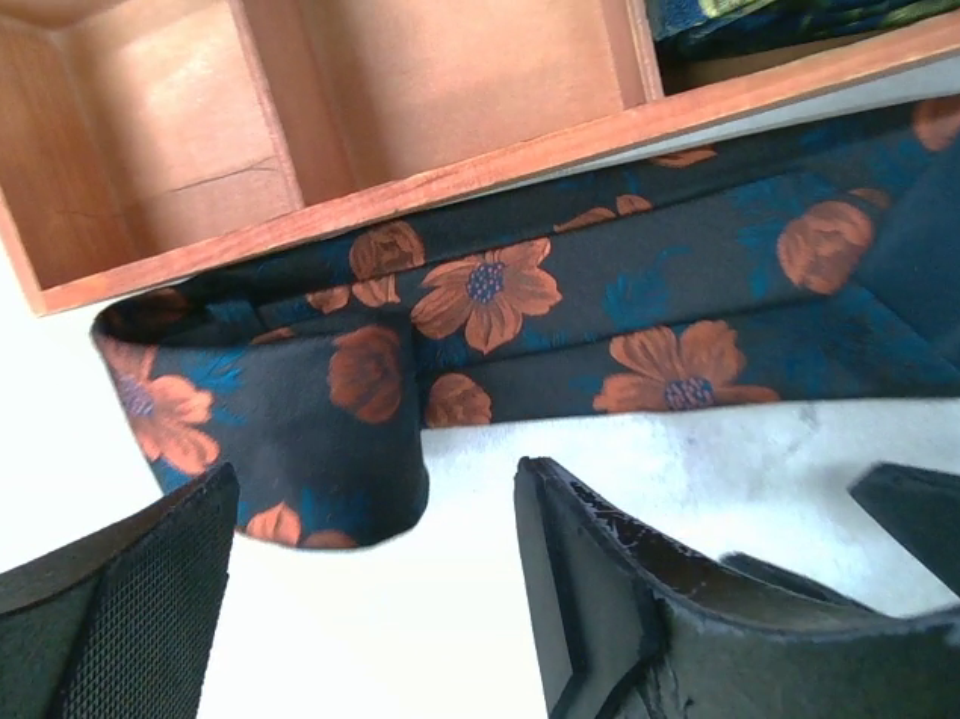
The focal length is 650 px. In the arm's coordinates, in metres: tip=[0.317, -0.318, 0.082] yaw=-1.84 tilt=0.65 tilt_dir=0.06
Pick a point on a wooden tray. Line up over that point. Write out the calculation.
Wooden tray: pixel (200, 129)
Where the gripper would land: (402, 451)
Offset right in the image: about -0.078 m
Offset up in the image: about 0.083 m
Image right, in the arm's axes = (cos(yaw), sin(yaw)) = (cos(-1.84), sin(-1.84)) = (-0.266, -0.964)
Image up, in the arm's axes = (-sin(yaw), cos(yaw)) = (0.964, -0.266)
Move = offset right * image right + offset up * image up = -0.078 * (-0.266, -0.964) + 0.083 * (0.964, -0.266) = (0.101, 0.053) m
New position = tip + move = (0.317, -0.318) + (0.101, 0.053) = (0.418, -0.265) m
Length of the move = sqrt(0.101^2 + 0.053^2) = 0.114 m
Lined up to begin with (within 0.02 m)? 0.114 >= 0.02, so no
